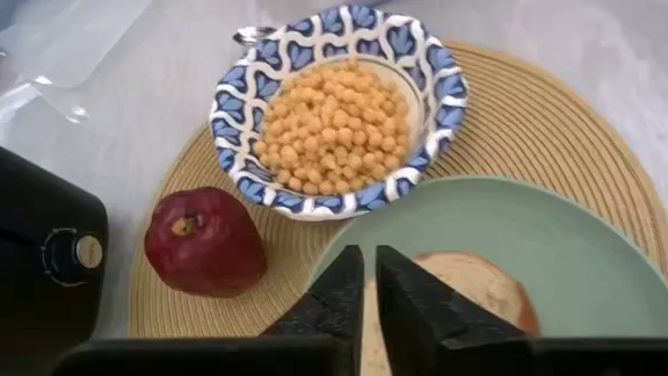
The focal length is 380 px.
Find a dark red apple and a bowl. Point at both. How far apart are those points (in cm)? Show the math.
Dark red apple: at (205, 240), depth: about 20.7 cm
Bowl: at (435, 71), depth: about 27.1 cm
Gap in the image plane: about 18.4 cm
Depth gap = 27.1 - 20.7 = 6.4 cm
Total distance = sqrt(gap in the image plane^2 + depth gap^2) = sqrt(18.4^2 + 6.4^2) = 19.5 cm
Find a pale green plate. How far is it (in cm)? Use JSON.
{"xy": [574, 264], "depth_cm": 22.5}
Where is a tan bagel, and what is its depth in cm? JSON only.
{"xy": [481, 289], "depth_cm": 21.0}
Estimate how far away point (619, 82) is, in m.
0.283
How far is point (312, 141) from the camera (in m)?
0.268
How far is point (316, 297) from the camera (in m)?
0.072
